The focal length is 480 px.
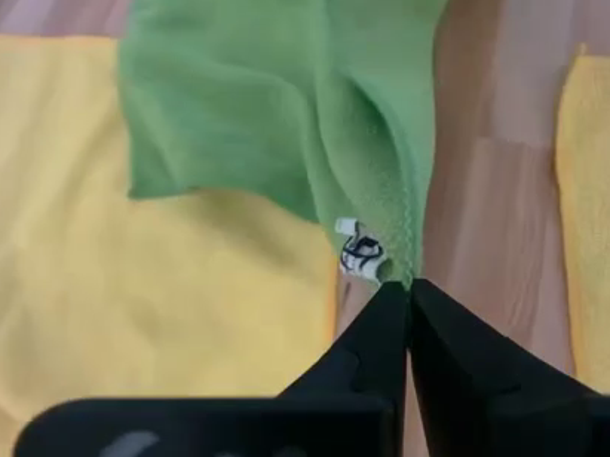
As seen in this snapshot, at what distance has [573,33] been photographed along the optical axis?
0.276 meters

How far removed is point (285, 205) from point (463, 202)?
0.094m

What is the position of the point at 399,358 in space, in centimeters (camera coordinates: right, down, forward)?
(1.4, 1.9, 6.8)

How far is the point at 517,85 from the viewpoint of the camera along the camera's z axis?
26.9 centimetres

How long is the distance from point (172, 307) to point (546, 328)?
18.5 cm

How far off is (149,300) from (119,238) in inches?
1.54

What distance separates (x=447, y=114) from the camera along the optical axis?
10.55 inches

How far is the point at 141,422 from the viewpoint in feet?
0.120

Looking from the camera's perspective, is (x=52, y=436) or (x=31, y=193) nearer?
(x=52, y=436)

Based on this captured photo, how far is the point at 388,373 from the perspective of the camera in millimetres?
63

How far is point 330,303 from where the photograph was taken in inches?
9.47

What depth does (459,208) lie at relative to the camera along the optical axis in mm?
249

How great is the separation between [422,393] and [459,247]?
165 mm

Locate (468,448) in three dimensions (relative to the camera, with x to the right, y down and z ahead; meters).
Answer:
(0.022, 0.030, 0.063)

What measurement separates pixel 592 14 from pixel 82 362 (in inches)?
13.84

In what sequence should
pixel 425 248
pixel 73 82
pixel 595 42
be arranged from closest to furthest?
pixel 425 248
pixel 595 42
pixel 73 82

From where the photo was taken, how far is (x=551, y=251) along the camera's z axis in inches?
9.24

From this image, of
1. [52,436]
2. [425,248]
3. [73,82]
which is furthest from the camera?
[73,82]

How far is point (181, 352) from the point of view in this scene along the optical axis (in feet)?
0.793

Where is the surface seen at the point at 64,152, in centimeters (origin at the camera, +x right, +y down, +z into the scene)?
(-13.5, -4.4, 28.8)

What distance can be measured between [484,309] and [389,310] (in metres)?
0.163

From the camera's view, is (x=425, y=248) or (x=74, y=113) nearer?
(x=425, y=248)

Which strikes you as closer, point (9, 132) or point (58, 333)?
point (58, 333)
